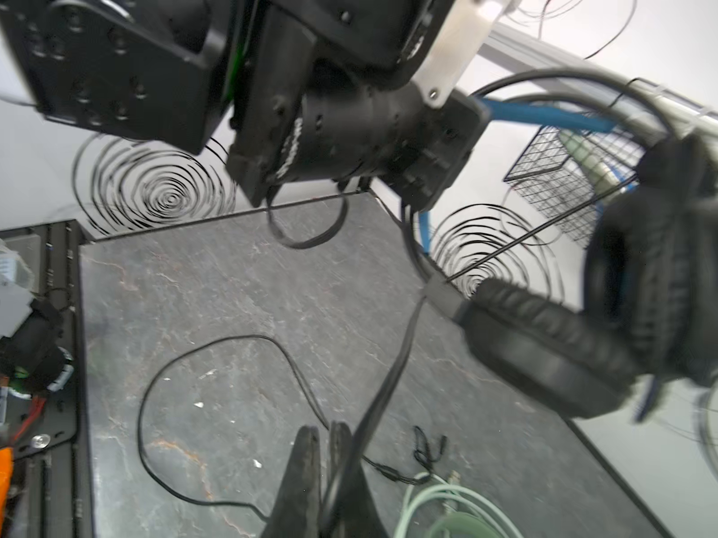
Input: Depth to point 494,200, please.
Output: About 67.3 centimeters.
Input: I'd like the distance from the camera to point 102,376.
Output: About 40.2 centimeters.
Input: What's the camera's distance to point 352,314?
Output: About 60.8 centimeters.
